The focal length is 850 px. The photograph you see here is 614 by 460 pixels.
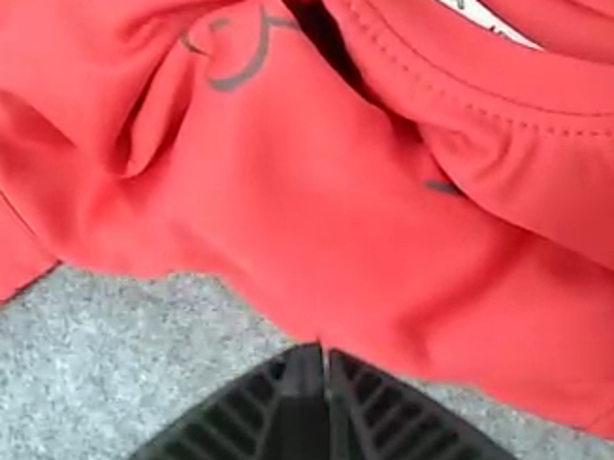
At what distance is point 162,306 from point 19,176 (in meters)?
0.054

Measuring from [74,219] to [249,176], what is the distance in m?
0.074

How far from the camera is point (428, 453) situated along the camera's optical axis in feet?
0.340

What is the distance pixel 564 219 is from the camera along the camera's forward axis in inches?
7.42

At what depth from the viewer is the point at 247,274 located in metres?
0.210

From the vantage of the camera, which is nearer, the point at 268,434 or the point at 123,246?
the point at 268,434

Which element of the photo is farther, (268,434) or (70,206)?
(70,206)

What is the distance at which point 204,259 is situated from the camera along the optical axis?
0.709ft

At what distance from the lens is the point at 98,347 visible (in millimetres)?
261

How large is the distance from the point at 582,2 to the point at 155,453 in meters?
0.152

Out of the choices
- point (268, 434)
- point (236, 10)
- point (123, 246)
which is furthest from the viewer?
point (123, 246)

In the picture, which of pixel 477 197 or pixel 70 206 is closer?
pixel 477 197

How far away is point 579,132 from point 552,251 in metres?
0.030

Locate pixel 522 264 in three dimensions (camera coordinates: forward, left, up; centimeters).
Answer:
(20.0, -5.2, -0.8)

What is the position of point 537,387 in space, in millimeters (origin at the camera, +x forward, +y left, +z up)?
(209, -57, -39)

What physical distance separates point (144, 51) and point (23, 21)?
3.2 cm

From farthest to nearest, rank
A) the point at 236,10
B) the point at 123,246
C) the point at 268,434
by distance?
the point at 123,246, the point at 236,10, the point at 268,434

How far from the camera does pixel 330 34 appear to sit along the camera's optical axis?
0.190m

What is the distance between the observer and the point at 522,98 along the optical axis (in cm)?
18.6

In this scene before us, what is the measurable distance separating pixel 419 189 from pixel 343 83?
0.095ft

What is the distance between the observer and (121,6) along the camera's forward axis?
19.6cm

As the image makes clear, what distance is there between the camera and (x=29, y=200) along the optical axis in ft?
0.792

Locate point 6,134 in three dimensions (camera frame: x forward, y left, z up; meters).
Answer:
(0.232, 0.079, 0.025)
